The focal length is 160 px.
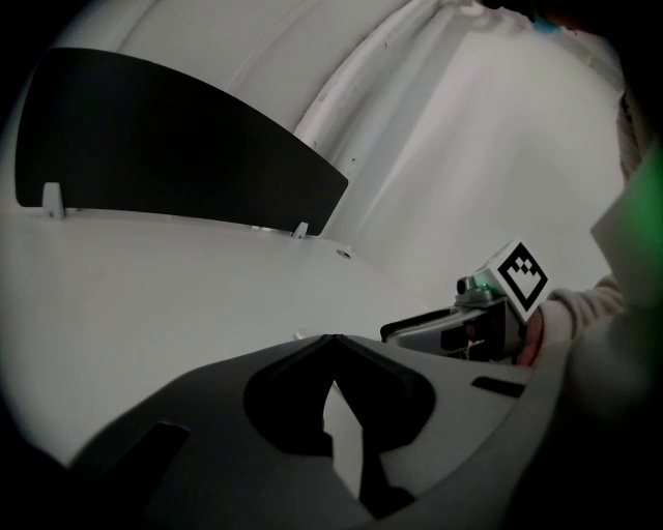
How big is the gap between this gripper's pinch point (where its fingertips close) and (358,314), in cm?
24.5

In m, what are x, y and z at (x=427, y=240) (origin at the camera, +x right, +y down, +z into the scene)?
(0.452, -0.105, 0.675)

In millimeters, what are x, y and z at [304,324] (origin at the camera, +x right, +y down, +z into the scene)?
(-45, 99, 238)

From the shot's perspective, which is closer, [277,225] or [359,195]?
[277,225]

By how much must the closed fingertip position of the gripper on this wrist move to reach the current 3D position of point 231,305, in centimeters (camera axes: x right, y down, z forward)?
(-14.8, 0.7, 8.1)

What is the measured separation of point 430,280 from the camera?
0.676m

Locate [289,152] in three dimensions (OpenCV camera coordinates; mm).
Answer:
(-100, -258, 315)

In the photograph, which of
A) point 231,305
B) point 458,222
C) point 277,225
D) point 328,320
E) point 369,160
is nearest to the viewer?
point 231,305

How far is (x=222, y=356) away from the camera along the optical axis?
13.3cm

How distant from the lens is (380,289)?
54.4 cm

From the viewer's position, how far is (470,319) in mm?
119

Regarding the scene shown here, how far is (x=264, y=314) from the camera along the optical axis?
0.698ft

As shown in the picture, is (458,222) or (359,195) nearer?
(458,222)

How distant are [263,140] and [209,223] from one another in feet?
0.694

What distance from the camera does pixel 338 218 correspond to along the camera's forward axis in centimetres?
89.5

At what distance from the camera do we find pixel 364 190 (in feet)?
2.631

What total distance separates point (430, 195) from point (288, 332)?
31.97 inches

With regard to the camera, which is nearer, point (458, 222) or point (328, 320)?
point (328, 320)

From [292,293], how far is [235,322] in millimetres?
121

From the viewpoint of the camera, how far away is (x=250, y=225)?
0.365m

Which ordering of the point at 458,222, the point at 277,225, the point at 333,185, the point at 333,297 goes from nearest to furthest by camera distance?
1. the point at 333,297
2. the point at 277,225
3. the point at 333,185
4. the point at 458,222

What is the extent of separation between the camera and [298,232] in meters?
0.502

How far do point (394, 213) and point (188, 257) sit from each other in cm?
80.6

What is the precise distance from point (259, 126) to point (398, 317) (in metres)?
0.576

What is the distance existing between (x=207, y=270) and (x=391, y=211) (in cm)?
78.2

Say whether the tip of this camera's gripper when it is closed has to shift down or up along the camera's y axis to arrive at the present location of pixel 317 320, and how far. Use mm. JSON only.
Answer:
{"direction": "down", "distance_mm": 47}

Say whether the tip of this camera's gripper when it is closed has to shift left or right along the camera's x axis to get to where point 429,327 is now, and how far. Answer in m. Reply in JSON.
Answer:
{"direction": "right", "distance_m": 0.089}
